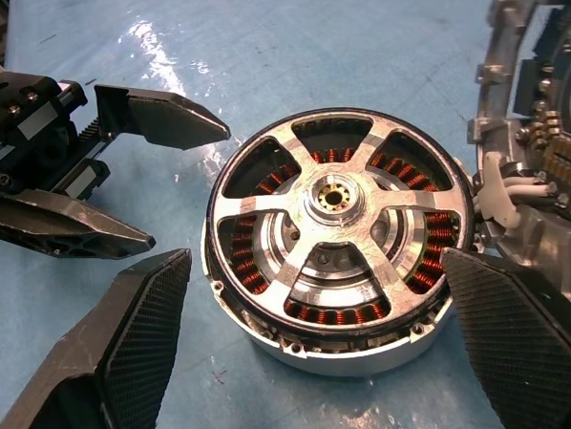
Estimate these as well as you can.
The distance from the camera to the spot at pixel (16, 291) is 19 cm.
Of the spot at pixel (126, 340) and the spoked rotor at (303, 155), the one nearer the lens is the spot at pixel (126, 340).
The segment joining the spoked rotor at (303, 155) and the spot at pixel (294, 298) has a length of 5 cm.
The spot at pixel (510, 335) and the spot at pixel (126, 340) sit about 7 cm from each other.
